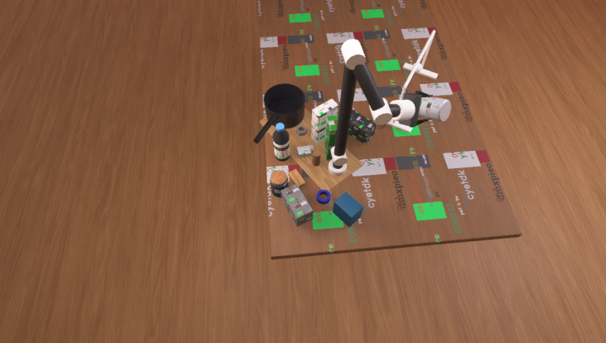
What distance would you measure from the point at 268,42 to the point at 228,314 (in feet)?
4.500

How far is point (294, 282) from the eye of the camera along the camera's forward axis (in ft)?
6.594

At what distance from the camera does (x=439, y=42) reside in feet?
6.212

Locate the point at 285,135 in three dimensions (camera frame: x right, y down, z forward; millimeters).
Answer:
(-64, -131, 1411)

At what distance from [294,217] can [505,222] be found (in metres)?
0.767

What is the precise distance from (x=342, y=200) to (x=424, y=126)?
551 millimetres

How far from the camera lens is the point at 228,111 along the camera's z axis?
103.04 inches

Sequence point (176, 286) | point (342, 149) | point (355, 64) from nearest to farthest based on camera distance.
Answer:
point (355, 64), point (342, 149), point (176, 286)

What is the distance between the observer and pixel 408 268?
2.048 m

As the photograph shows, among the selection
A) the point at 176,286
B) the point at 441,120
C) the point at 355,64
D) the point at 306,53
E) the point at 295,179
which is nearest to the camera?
the point at 355,64

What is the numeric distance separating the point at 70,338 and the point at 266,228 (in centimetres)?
108.6

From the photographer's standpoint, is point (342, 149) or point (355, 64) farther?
point (342, 149)

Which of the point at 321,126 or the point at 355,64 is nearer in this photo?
the point at 355,64

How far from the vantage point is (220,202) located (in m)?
2.257

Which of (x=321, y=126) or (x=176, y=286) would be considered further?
(x=176, y=286)

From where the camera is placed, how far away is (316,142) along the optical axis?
156.3cm

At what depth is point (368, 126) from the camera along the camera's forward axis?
152.3 cm

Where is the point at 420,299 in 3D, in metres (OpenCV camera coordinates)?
(0.603, 0.659, 1.962)

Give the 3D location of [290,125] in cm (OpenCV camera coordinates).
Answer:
(-5.1, -19.2, 159.7)

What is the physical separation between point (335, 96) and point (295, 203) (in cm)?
59.8

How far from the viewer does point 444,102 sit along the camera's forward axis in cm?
122.0

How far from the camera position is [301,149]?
5.010ft

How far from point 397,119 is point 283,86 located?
63.9 cm
